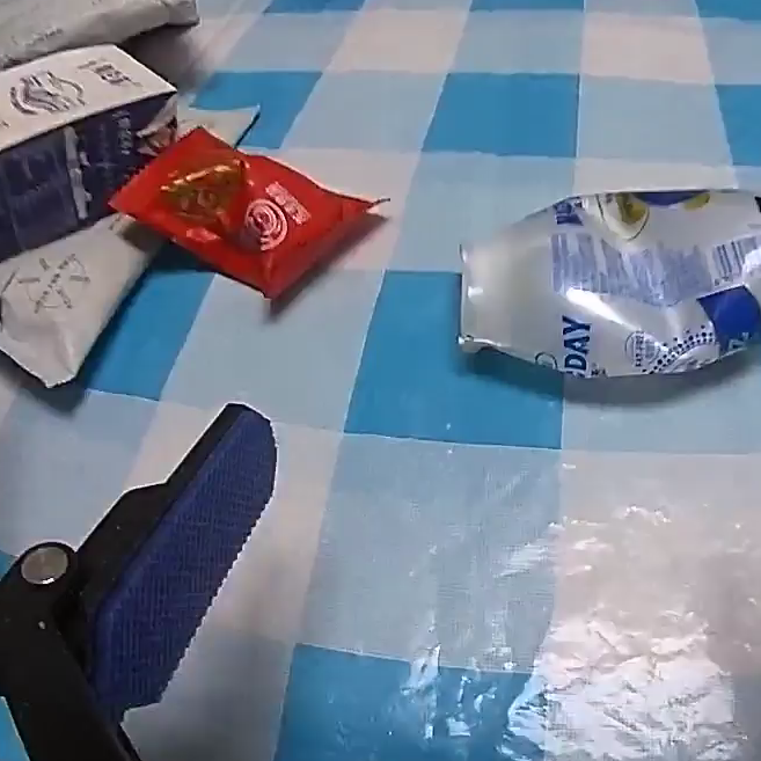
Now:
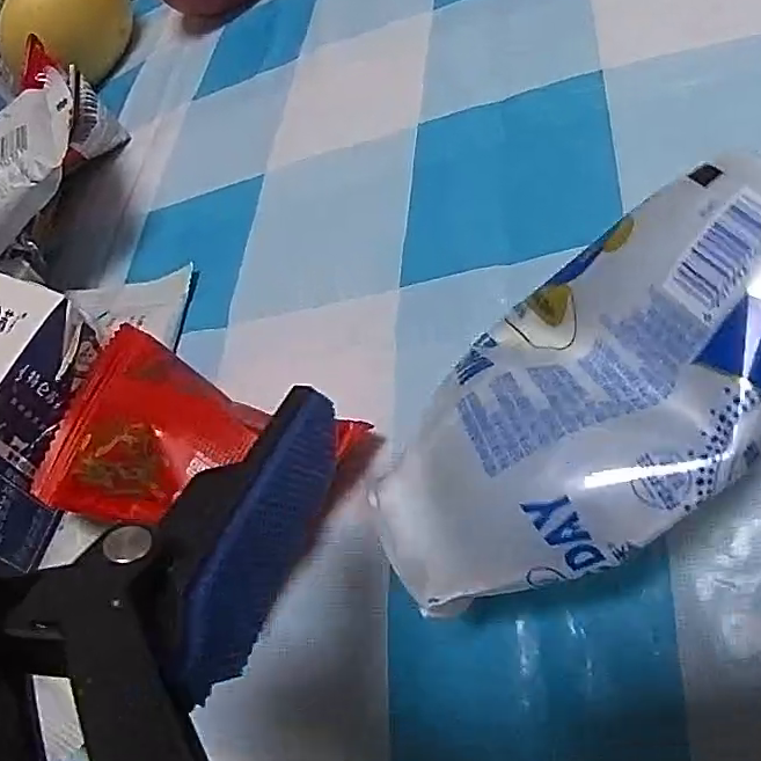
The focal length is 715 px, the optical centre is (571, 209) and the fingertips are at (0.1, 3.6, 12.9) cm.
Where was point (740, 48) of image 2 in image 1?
[672, 86]
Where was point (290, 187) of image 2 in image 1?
[342, 83]
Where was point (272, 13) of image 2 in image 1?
out of view
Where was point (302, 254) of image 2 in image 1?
[346, 121]
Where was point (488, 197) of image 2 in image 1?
[492, 122]
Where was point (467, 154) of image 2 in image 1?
[481, 97]
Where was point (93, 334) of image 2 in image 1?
[174, 125]
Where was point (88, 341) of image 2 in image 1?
[169, 128]
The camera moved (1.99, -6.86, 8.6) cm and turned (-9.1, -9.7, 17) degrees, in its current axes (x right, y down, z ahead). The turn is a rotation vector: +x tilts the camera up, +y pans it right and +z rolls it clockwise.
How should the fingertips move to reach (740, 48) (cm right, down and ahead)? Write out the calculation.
Same point in image 1: (672, 86)
Lens distortion: small
With the camera's turn undone = (672, 86) rotated by (9.1, 9.7, -17) degrees = (744, -86)
Parallax in y = -86 - 48 = -134 px
Pixels from centre = -86 - 209 = -295 px
Depth = (focal length * move down - pixels from centre * move ahead) / parallax = (715 * (-6.86) - (-295) * 8.6) / (-134) = (-4904.9 - (-2537)) / (-134) = -2367.9 / (-134) = 17.7 cm
Right of the camera ≈ 4.3 cm
Down from the camera ≈ -4.1 cm
Offset = (right, down, depth) - fingertips = (4.3, -4.1, 17.7) - (0.1, 3.6, 12.9) = (4.2, -7.7, 4.8) cm
Between the fingers? no
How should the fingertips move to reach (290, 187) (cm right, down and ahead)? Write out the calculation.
Same point in image 1: (342, 83)
Lens distortion: noticeable, but triangulation still works here
With the camera's turn undone = (342, 83) rotated by (9.1, 9.7, -17) degrees = (420, 27)
Parallax in y = 27 - 187 = -160 px
Pixels from centre = 27 - 209 = -182 px
Depth = (focal length * move down - pixels from centre * move ahead) / parallax = (715 * (-6.86) - (-182) * 8.6) / (-160) = (-4904.9 - (-1565.2)) / (-160) = -3339.7 / (-160) = 20.9 cm
Right of the camera ≈ -8.7 cm
Down from the camera ≈ -0.7 cm
Offset = (right, down, depth) - fingertips = (-8.7, -0.7, 20.9) - (0.1, 3.6, 12.9) = (-8.8, -4.3, 8.0) cm
Between the fingers? no
